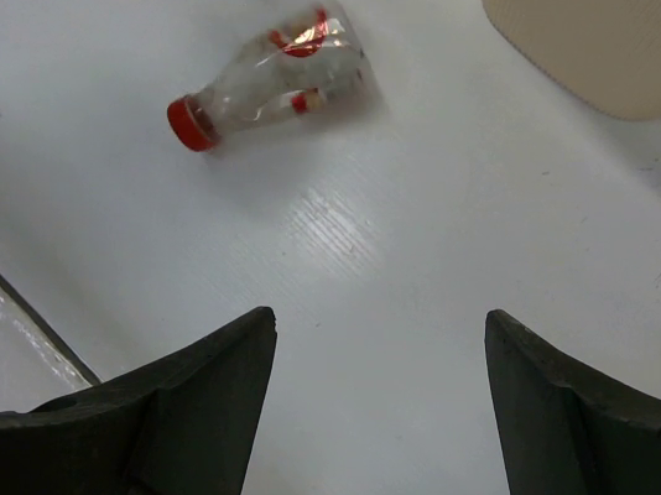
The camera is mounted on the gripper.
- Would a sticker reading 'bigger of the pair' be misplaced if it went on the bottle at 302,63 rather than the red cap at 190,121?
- no
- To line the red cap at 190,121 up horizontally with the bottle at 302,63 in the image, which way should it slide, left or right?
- right
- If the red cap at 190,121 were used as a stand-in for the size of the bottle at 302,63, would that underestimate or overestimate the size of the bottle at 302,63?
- underestimate
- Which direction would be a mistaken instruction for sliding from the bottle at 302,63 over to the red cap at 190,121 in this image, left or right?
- right
